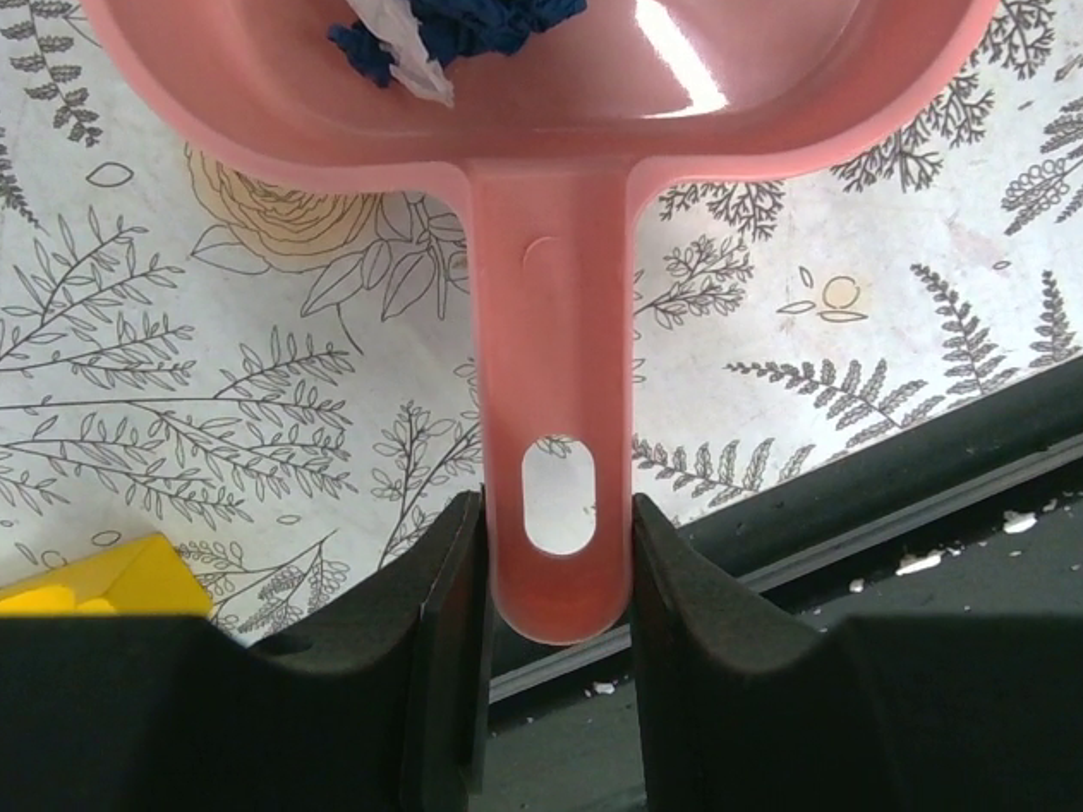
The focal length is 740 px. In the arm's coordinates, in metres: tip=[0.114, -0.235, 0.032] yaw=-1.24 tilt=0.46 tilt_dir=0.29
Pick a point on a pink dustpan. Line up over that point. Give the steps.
Pink dustpan: pixel (701, 83)
Spot straight below the gripper: (559, 500)
Error right in the image ~ 0.027 m
Error up in the image ~ 0.078 m
Image right, in the arm's axes = (cos(yaw), sin(yaw)) = (cos(-1.24), sin(-1.24)) = (0.325, -0.946)
Image up, in the arm's axes = (-sin(yaw), cos(yaw)) = (0.946, 0.325)
Move = error right * image right + error up * image up = 0.027 * (0.325, -0.946) + 0.078 * (0.946, 0.325) = (0.083, 0.000) m
Goal = tip + move = (0.114, -0.235) + (0.083, 0.000) = (0.197, -0.235) m
Length of the move = sqrt(0.083**2 + 0.000**2) = 0.083 m
Lined up to begin with (within 0.02 m)? 0.083 >= 0.02, so no
